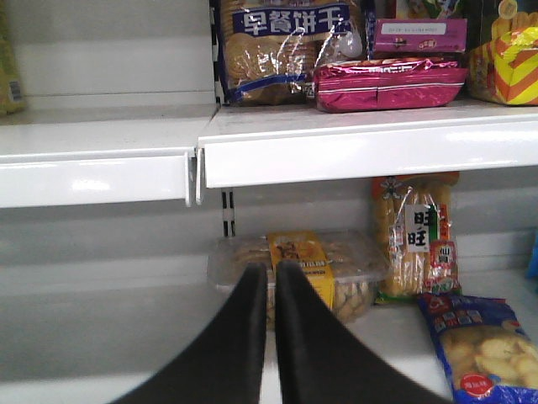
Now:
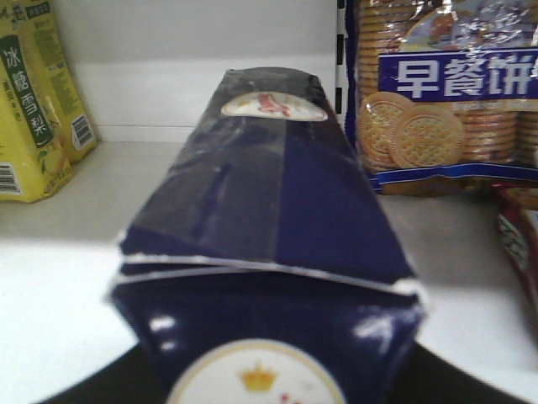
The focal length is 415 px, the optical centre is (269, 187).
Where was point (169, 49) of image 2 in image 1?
[90, 33]
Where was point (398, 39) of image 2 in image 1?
[242, 2]
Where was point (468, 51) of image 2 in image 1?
[280, 7]
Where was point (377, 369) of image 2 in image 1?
on the gripper
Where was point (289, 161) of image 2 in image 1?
moved
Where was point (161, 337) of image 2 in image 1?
on the gripper
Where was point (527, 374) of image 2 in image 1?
[313, 122]
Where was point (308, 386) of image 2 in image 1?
out of view
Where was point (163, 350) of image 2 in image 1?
on the gripper
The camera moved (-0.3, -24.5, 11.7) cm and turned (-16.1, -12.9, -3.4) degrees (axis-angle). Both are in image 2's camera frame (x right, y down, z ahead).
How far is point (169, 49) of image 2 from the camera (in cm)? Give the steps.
Match in image 1: (90, 33)
Lens distortion: small
Corrected for the turn = (90, 33) rotated by (16.1, 12.9, 3.4) degrees = (187, -111)
Parallax in y = -111 − 49 = -160 px
Pixels from centre = -111 − 187 = -298 px
Depth = (focal length × move down − pixels from centre × move ahead) ÷ parallax = (415 × (-24.5) − (-298) × 11.7) ÷ (-160) = (-10167.5 − (-3486.6)) ÷ (-160) = -6680.9 ÷ (-160) = 41.8 cm
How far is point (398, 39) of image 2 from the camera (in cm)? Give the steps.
Match in image 1: (242, 2)
Lens distortion: small
Corrected for the turn = (242, 2) rotated by (16.1, 12.9, 3.4) degrees = (358, -166)
Parallax in y = -166 − 39 = -205 px
Pixels from centre = -166 − 187 = -353 px
Depth = (focal length × move down − pixels from centre × move ahead) ÷ parallax = (415 × (-24.5) − (-353) × 11.7) ÷ (-205) = (-10167.5 − (-4130.1)) ÷ (-205) = -6037.4 ÷ (-205) = 29.5 cm
